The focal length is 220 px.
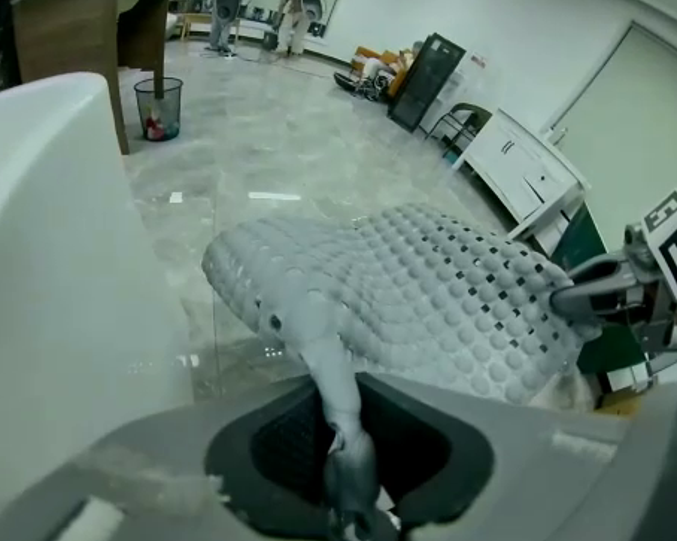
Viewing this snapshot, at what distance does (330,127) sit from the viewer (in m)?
1.495

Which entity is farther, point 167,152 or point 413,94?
point 413,94

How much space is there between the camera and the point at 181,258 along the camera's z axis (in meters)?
0.627

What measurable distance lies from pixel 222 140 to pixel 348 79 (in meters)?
2.291

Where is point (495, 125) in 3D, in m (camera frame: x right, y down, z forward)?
(1.405, -1.268, 1.528)

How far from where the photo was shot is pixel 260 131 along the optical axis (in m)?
1.151

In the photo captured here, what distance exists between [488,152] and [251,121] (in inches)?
77.53

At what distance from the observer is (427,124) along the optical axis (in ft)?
7.794

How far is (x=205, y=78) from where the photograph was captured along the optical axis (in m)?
1.393

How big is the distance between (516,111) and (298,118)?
223.7cm

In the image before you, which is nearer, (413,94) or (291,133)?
(291,133)

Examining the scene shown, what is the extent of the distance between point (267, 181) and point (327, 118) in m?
1.062

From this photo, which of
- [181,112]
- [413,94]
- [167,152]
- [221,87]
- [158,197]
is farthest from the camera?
[413,94]

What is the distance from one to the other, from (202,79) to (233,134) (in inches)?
42.83

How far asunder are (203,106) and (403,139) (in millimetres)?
1730

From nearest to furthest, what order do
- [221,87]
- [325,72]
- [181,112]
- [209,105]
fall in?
1. [181,112]
2. [209,105]
3. [221,87]
4. [325,72]

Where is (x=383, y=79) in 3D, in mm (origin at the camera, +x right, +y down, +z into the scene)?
(604, -2495, 2345)

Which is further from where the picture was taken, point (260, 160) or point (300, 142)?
point (300, 142)

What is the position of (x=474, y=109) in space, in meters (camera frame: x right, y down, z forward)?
(1.541, -1.789, 1.940)

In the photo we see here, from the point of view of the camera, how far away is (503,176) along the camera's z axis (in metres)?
1.583

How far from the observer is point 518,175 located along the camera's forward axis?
1466 mm

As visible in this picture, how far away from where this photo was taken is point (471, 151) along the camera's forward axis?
1.797 metres

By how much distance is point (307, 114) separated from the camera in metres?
1.513
